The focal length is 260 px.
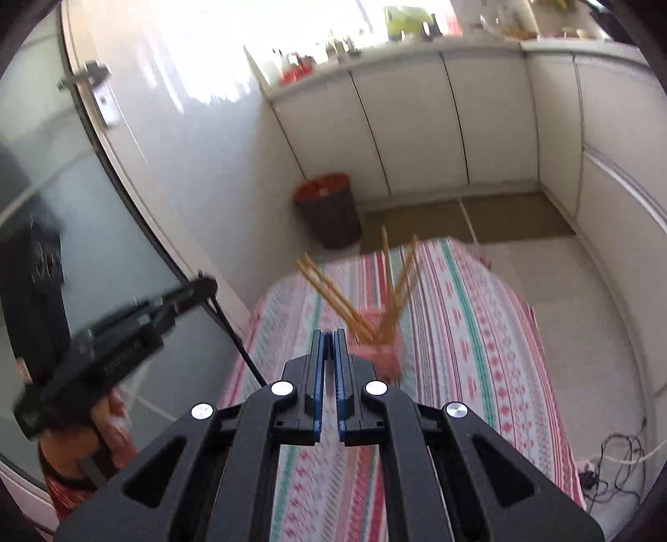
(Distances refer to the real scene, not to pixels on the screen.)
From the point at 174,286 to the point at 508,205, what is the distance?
132.4cm

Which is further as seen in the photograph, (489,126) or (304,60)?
(304,60)

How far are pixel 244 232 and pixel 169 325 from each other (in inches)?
28.23

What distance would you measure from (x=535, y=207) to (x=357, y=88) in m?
0.976

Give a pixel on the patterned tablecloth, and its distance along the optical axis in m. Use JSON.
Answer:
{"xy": [459, 333], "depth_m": 0.408}

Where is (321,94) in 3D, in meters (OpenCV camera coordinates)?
(-0.033, -0.789, 0.918)

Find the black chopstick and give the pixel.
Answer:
(237,337)

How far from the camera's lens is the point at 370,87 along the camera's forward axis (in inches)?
33.65

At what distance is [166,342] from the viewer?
0.415 metres

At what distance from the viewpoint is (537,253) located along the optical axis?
0.731m

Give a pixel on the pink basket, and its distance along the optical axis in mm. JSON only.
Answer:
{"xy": [382, 354], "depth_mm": 346}

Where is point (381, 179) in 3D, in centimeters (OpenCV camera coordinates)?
(25.4, -46.3, 116.7)

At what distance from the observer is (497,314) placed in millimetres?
398

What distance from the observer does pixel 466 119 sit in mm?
838

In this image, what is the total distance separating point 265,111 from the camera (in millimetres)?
950

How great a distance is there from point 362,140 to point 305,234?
515 millimetres

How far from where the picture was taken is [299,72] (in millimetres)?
950

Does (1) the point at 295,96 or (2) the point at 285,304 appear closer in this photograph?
(2) the point at 285,304

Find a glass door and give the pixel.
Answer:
[62, 187]

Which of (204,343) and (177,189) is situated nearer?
(204,343)

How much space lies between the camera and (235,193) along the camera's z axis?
77.9cm
